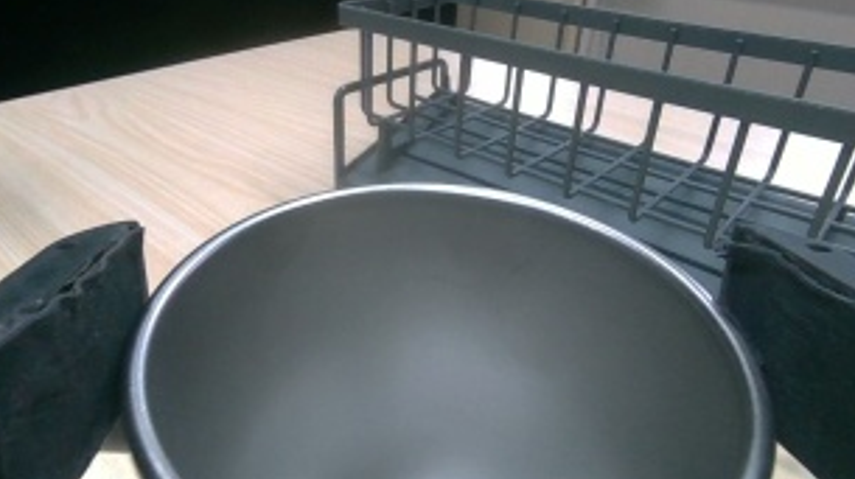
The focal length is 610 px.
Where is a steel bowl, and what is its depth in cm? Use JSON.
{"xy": [430, 362], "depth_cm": 13.7}
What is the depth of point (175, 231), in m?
0.307
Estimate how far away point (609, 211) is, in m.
0.252
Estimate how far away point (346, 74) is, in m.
0.544
